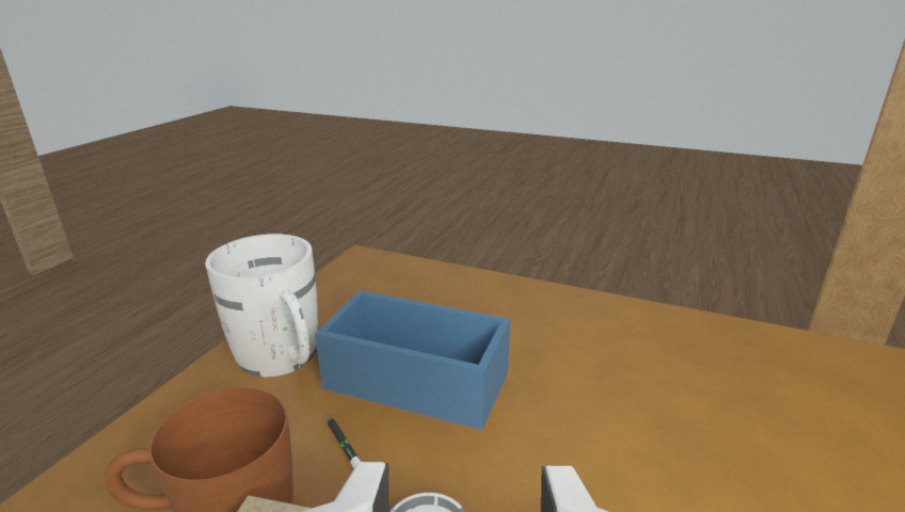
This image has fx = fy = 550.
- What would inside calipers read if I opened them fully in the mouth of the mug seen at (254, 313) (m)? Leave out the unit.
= 0.09
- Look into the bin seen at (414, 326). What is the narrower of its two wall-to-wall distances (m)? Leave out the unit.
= 0.07
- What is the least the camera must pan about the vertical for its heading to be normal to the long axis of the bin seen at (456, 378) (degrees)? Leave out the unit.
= 20
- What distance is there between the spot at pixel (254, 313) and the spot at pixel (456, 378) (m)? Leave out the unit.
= 0.19
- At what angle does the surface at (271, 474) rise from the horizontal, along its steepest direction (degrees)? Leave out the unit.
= 87
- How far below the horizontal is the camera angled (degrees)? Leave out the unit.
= 26
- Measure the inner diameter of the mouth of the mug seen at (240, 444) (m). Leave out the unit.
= 0.08
